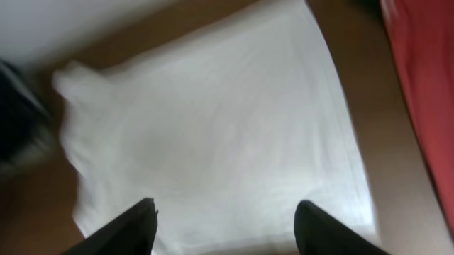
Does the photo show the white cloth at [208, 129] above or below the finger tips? Above
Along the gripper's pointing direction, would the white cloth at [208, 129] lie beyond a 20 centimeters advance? Yes
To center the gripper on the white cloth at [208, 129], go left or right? Left
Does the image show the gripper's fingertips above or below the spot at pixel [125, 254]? Above
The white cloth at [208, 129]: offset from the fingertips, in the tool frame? 3.9 centimeters left; 14.9 centimeters down; 39.2 centimeters forward
